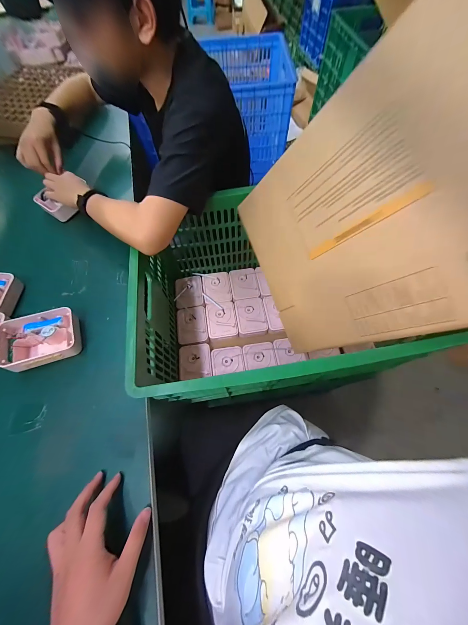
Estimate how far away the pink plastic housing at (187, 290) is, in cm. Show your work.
Edges: (189, 276), (189, 307)
Physical span ≈ 11.1 cm
Span in pixels = 307 - 276 = 31 px
Focal length ≈ 230 px
Distance = focal length * physical span / span in pixels = 230 * 11.1 / 31 = 82.4 cm
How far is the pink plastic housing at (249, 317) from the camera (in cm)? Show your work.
Edges: (247, 298), (254, 335)
Physical span ≈ 12.7 cm
Span in pixels = sqrt((254 - 247)^2 + (335 - 298)^2) = 38 px
Distance = focal length * physical span / span in pixels = 230 * 12.7 / 38 = 76.9 cm
